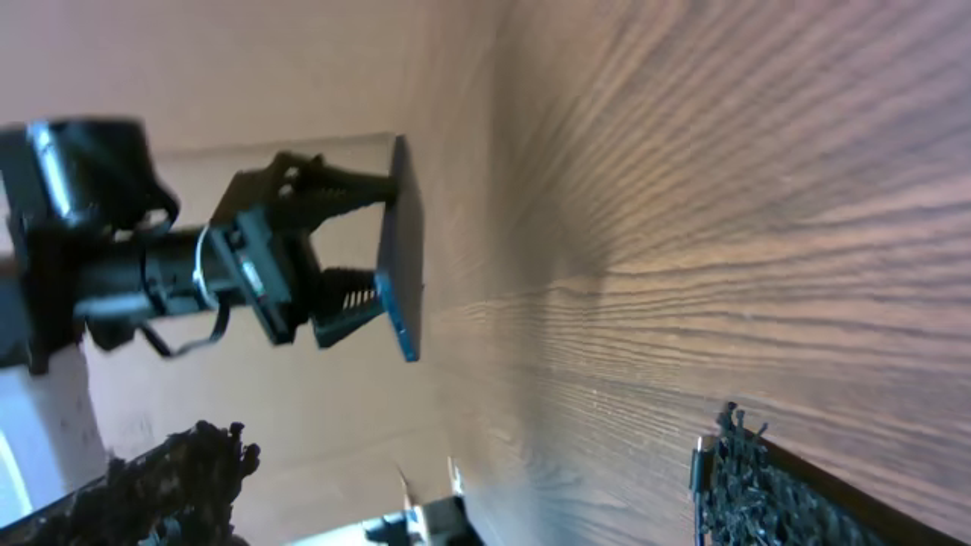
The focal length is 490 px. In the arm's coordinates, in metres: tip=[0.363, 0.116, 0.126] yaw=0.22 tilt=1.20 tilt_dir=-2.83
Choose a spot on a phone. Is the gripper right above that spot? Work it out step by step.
Phone: at (398, 249)
Spot straight below the gripper: (948, 305)
Error right in the picture ≈ -0.187 m
Error up in the picture ≈ -0.049 m, ignoring height (the point only appears above the landing spot because of the viewpoint)
Picture right, in the arm's axes = (cos(yaw), sin(yaw)) = (cos(0.22), sin(0.22)) = (0.976, 0.218)
Picture up, in the arm's axes = (-sin(yaw), cos(yaw)) = (-0.218, 0.976)
Move = error right × picture right + error up × picture up = -0.187 × (0.976, 0.218) + (-0.049) × (-0.218, 0.976) = (-0.172, -0.089) m
Goal = tip + move = (0.363, 0.116) + (-0.172, -0.089) = (0.191, 0.027) m
Length of the move = √((-0.172)² + (-0.089)²) = 0.194 m
Lined up (within 0.02 m)? 0.194 ≥ 0.02, so no
